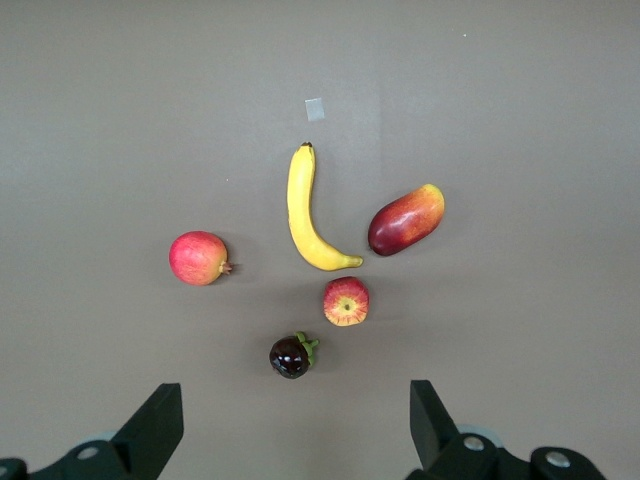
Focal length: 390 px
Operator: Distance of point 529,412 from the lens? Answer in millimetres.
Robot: 599 millimetres
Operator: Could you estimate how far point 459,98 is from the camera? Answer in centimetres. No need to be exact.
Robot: 54 centimetres
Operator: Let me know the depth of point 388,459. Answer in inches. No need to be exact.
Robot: 24 inches
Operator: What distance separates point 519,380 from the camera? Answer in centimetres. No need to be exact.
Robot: 59 centimetres
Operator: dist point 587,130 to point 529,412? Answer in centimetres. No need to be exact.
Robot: 43 centimetres
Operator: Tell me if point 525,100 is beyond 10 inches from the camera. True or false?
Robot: True
